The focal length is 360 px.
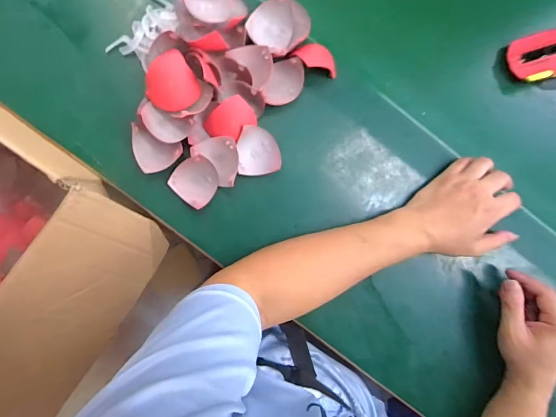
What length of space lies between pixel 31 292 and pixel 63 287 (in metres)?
0.031

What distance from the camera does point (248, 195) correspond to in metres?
0.487

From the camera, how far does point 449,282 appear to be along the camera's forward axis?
0.506m

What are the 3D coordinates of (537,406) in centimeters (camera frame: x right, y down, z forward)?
(30.6, 23.4, 45.1)

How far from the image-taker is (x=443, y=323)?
1.615ft

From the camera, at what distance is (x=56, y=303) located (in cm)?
38.3

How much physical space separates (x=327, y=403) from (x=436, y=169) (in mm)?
320

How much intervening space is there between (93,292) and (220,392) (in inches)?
9.29

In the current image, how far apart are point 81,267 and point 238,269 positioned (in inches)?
6.90

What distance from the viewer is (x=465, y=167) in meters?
0.462

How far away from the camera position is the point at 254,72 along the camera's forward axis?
442mm

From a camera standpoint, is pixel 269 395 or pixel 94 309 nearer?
pixel 269 395

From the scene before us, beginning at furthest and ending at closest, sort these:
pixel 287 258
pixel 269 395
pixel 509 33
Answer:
pixel 509 33 → pixel 287 258 → pixel 269 395

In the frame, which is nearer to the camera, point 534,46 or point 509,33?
point 534,46

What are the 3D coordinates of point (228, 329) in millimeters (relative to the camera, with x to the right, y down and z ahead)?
(-46, 108, 322)

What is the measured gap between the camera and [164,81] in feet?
1.359

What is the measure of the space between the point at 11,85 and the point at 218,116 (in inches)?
9.79

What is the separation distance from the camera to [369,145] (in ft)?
1.600

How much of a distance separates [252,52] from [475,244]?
0.356 m

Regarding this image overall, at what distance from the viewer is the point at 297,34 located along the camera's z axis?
1.447 ft

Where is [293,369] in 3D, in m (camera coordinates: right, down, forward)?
(0.019, 0.204, 0.460)

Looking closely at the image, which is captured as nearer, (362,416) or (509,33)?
(362,416)

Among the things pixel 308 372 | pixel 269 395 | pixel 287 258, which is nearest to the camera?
pixel 269 395
